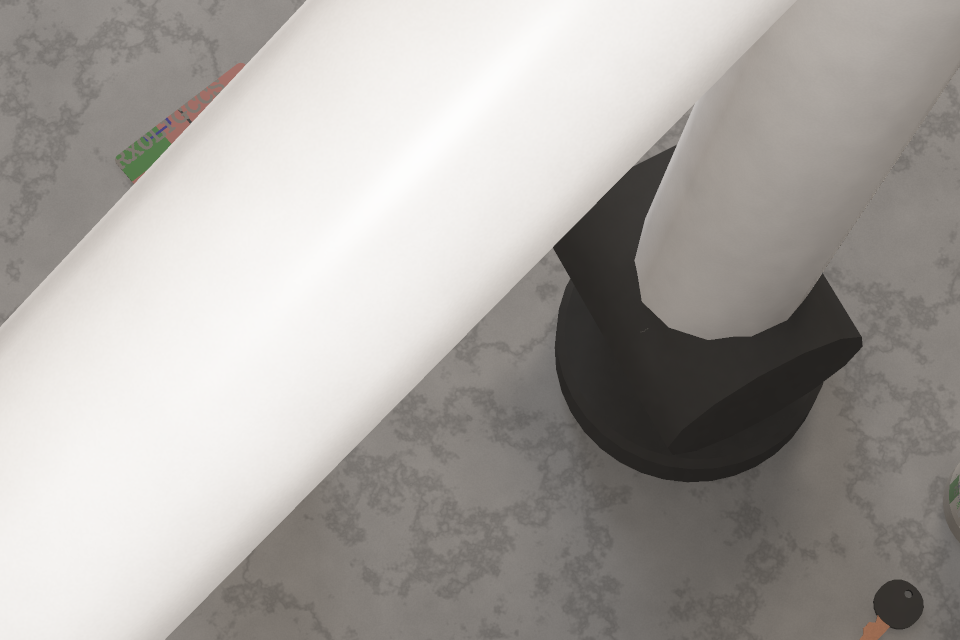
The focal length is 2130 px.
The key @ (894, 609) has a depth from the camera of 40.6 inches.
In camera coordinates, the spot at (564, 356) has a depth of 40.9 inches.
Of the pair the spot at (603, 354) and the spot at (600, 63), the one farther out is the spot at (603, 354).
From the viewpoint of this photo, the spot at (798, 620) is 40.6 inches away.
The picture puts the spot at (498, 527) at a depth of 41.2 inches.
The camera is separated from the spot at (26, 108) by 44.0 inches.
The range from the camera to the spot at (753, 422) is 39.8 inches.
